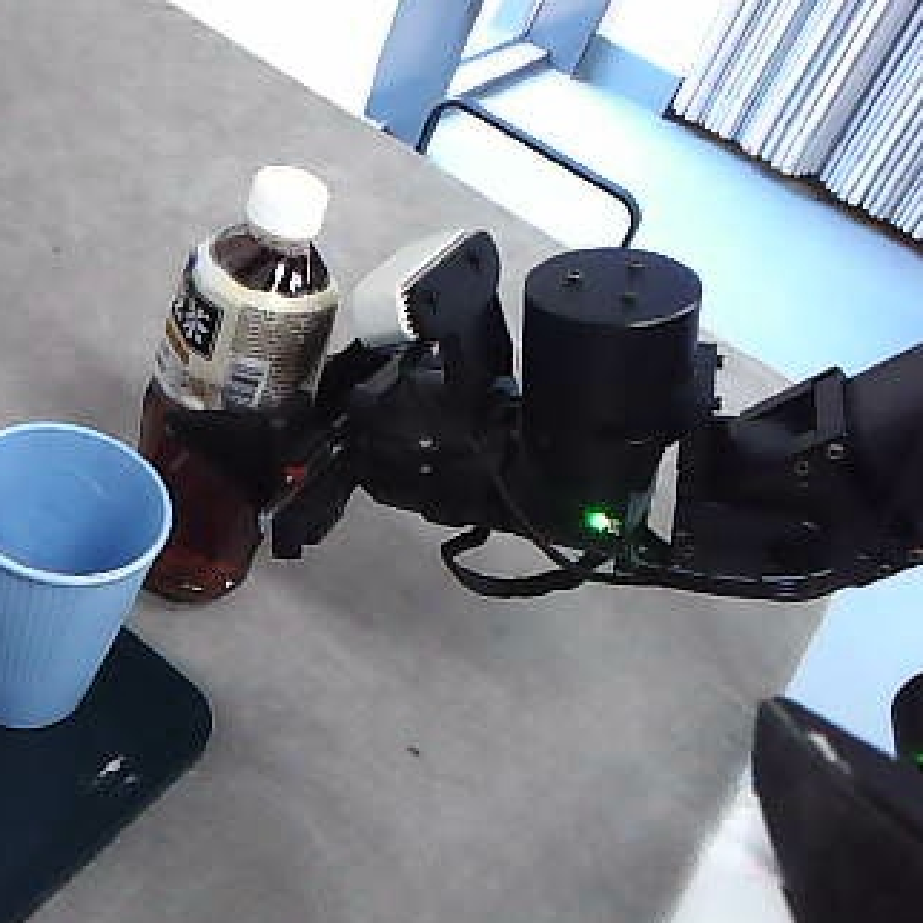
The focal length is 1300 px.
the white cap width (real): 1.2 inches.
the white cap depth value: 20.1 inches.
